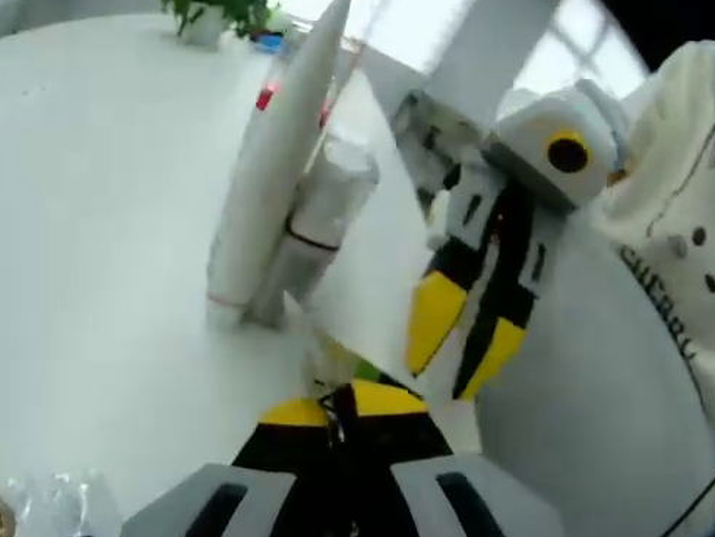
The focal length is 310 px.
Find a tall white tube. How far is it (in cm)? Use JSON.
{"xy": [278, 147], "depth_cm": 10.2}
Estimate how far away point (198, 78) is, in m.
0.49
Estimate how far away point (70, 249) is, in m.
0.16
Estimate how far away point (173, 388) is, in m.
0.14
